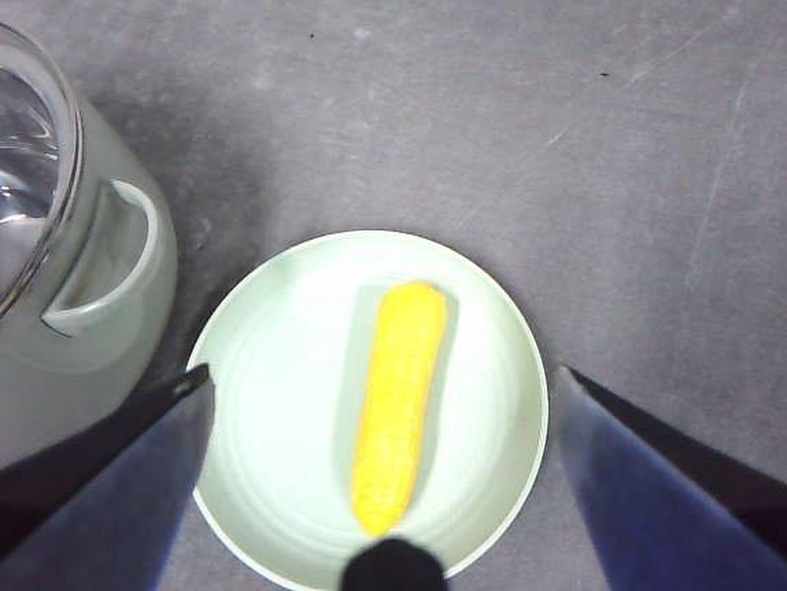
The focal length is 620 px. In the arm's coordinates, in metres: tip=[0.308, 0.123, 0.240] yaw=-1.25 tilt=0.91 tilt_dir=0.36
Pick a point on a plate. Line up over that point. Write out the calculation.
Plate: at (279, 387)
Going straight down, the gripper lands at: (398, 518)
Gap right in the image ≈ -0.070 m
Gap up in the image ≈ 0.075 m
Image right, in the arm's axes = (cos(yaw), sin(yaw)) = (cos(-1.25), sin(-1.25)) = (0.315, -0.949)
Image up, in the arm's axes = (-sin(yaw), cos(yaw)) = (0.949, 0.315)
Move = gap right × image right + gap up × image up = -0.070 × (0.315, -0.949) + 0.075 × (0.949, 0.315) = (0.049, 0.090) m
Goal = tip + move = (0.308, 0.123) + (0.049, 0.090) = (0.357, 0.213) m
Distance to move = √(0.049² + 0.090²) = 0.102 m
Lined up before the move (within 0.02 m)? 0.102 ≥ 0.02, so no
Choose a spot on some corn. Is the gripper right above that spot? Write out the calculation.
Corn: at (399, 406)
Going straight down, the gripper lands at: (398, 518)
Gap right in the image ≈ 0.001 m
Gap up in the image ≈ 0.051 m
Image right, in the arm's axes = (cos(yaw), sin(yaw)) = (cos(-1.25), sin(-1.25)) = (0.315, -0.949)
Image up, in the arm's axes = (-sin(yaw), cos(yaw)) = (0.949, 0.315)
Move = gap right × image right + gap up × image up = 0.001 × (0.315, -0.949) + 0.051 × (0.949, 0.315) = (0.049, 0.015) m
Goal = tip + move = (0.308, 0.123) + (0.049, 0.015) = (0.357, 0.138) m
Distance to move = √(0.049² + 0.015²) = 0.051 m
Lined up (within 0.02 m)? 0.051 ≥ 0.02, so no
